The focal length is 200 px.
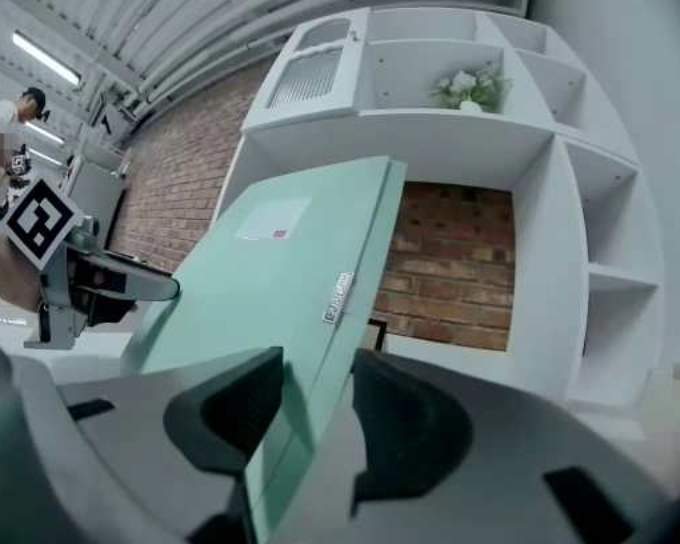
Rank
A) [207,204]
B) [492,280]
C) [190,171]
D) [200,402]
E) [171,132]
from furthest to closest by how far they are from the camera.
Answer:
[171,132] → [190,171] → [207,204] → [492,280] → [200,402]

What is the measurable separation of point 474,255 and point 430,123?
0.374 metres

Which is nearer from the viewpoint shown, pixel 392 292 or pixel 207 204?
pixel 392 292

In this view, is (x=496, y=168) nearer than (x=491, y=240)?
Yes

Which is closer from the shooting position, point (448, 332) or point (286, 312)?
point (286, 312)

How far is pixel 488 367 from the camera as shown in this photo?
0.408 metres

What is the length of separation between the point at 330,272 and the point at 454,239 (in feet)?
1.783

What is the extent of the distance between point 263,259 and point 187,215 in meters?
1.106

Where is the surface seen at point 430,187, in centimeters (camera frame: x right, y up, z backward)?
(28.6, 25.8, -57.7)

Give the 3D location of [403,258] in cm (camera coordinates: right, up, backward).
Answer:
(18.4, 3.9, -57.7)

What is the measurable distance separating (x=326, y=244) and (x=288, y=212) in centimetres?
4.9

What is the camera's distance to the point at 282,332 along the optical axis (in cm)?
11.9

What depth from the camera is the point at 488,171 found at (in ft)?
1.338

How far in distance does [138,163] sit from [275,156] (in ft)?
7.414

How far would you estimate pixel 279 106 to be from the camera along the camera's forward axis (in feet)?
1.225

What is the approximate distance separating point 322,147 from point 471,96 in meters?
0.449

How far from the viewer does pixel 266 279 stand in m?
0.136

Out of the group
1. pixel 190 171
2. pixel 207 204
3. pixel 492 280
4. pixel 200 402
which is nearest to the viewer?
pixel 200 402

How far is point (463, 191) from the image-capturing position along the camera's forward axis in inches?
21.59

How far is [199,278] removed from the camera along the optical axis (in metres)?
0.161

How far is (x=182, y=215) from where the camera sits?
90.0 cm

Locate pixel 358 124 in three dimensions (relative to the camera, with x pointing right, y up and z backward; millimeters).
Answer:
(44, 304, -356)

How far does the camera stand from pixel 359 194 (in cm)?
14.6
